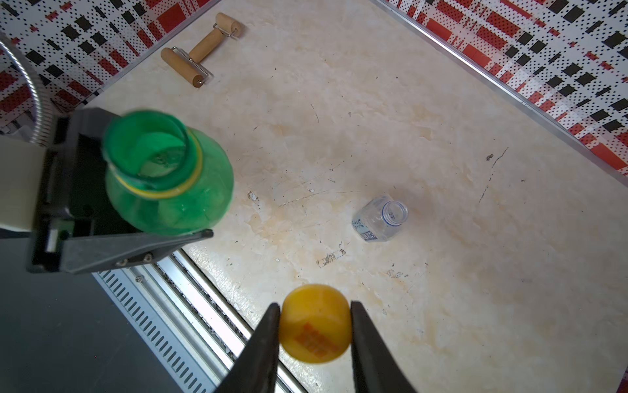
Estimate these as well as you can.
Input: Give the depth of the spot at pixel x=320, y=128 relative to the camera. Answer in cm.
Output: Around 48.4 centimeters
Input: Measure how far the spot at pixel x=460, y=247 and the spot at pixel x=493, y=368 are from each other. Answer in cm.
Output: Around 19.3 centimeters
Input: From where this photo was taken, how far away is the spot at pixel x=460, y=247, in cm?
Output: Around 42.9 centimeters
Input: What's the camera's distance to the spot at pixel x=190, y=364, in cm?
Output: Around 37.0 centimeters
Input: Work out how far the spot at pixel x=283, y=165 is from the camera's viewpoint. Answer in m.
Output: Around 0.460 meters
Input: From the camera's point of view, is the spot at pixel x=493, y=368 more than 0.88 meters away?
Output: No
